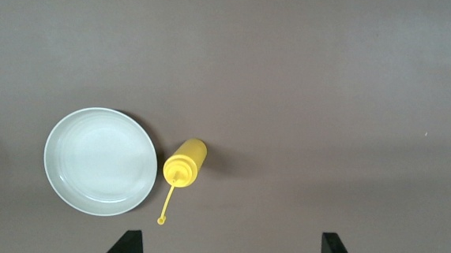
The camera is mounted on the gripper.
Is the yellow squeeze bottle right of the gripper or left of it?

Left

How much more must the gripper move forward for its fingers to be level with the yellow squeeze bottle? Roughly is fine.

10in

